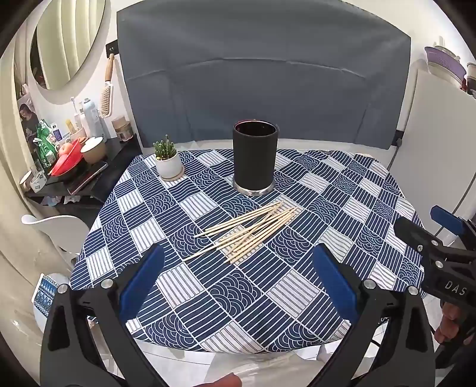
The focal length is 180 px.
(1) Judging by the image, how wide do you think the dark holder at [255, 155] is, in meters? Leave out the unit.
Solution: 0.099
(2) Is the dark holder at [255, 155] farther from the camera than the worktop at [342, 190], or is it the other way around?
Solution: worktop
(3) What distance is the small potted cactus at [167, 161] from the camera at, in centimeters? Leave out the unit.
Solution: 47.5
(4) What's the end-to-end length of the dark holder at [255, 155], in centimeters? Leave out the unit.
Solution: 19.7
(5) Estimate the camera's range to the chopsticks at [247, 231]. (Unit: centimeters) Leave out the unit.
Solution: 38.1
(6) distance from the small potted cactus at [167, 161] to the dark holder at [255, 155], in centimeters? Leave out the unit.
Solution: 24.4
